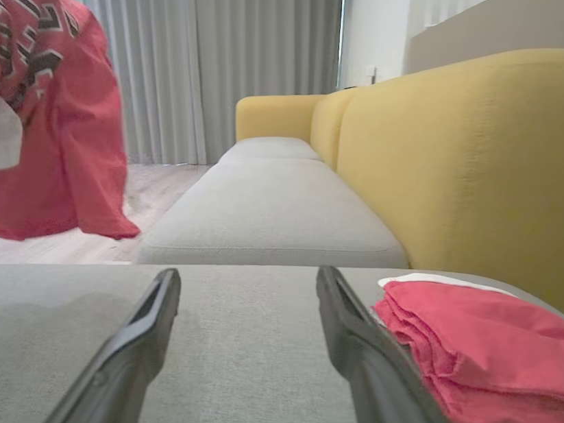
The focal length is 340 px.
The image puts the point at (542, 196) at a depth of 57.9 centimeters.
Out of the point at (552, 261) and the point at (267, 77), the one further from the camera is the point at (267, 77).
The z-distance from the camera to the point at (260, 295) is 39.3 centimeters.
